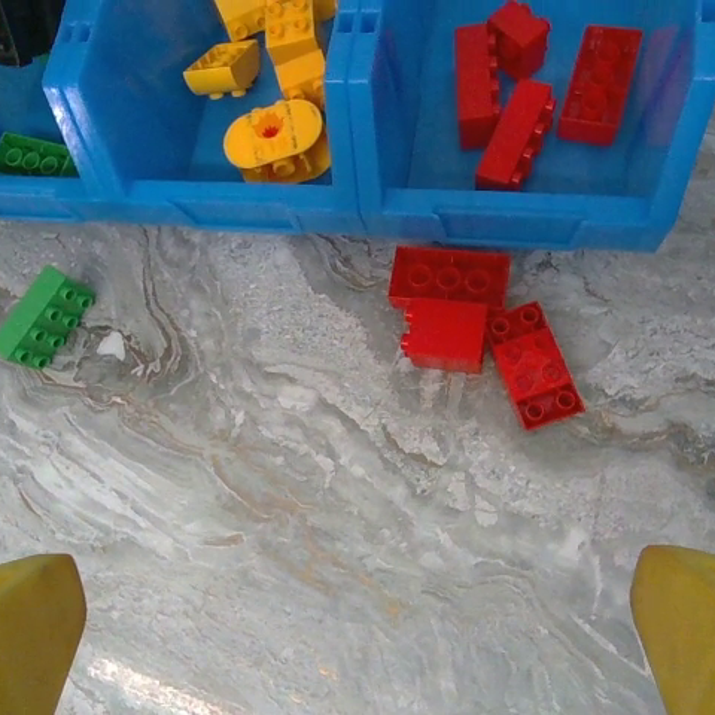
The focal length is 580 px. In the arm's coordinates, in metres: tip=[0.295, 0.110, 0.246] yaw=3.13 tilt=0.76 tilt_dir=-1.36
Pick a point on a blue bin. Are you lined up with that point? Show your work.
Blue bin: pixel (143, 137)
Spot straight below the gripper: (448, 545)
Error right in the image ≈ -0.159 m
Error up in the image ≈ 0.235 m
Image right, in the arm's axes = (cos(yaw), sin(yaw)) = (cos(3.13), sin(3.13)) = (-1.000, 0.012)
Image up, in the arm's axes = (-sin(yaw), cos(yaw)) = (-0.012, -1.000)
Move = error right × image right + error up × image up = -0.159 × (-1.000, 0.012) + 0.235 × (-0.012, -1.000) = (0.156, -0.237) m
Goal = tip + move = (0.295, 0.110) + (0.156, -0.237) = (0.451, -0.127) m
Distance to move = √(0.156² + (-0.237)²) = 0.284 m
Lined up (within 0.02 m)? 0.284 ≥ 0.02, so no
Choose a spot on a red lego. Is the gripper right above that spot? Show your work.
Red lego: pixel (596, 97)
Spot straight below the gripper: (448, 545)
Error right in the image ≈ 0.102 m
Error up in the image ≈ 0.241 m
Image right, in the arm's axes = (cos(yaw), sin(yaw)) = (cos(3.13), sin(3.13)) = (-1.000, 0.012)
Image up, in the arm's axes = (-sin(yaw), cos(yaw)) = (-0.012, -1.000)
Move = error right × image right + error up × image up = 0.102 × (-1.000, 0.012) + 0.241 × (-0.012, -1.000) = (-0.105, -0.240) m
Goal = tip + move = (0.295, 0.110) + (-0.105, -0.240) = (0.190, -0.130) m
Distance to move = √((-0.105)² + (-0.240)²) = 0.262 m
Lined up (within 0.02 m)? 0.262 ≥ 0.02, so no
